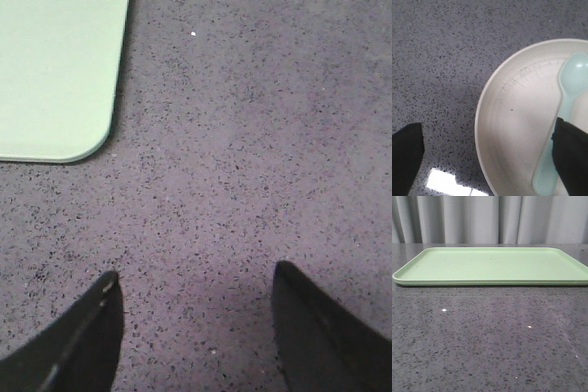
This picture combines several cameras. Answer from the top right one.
camera range to the cream-white plate located at <519, 123>: 23.2 cm.
depth of the surface at <394, 154>: 8.6 cm.
the pale blue spoon located at <568, 106> to the surface at <569, 145> dist: 13.8 cm.
the pale blue spoon located at <568, 106> depth (from camera): 22.6 cm.
the surface at <569, 145> z distance from camera: 9.8 cm.
the cream-white plate located at <519, 123> to the surface at <560, 132> straight line: 12.7 cm.
direct distance the surface at <444, 178>–the surface at <394, 154>: 14.8 cm.
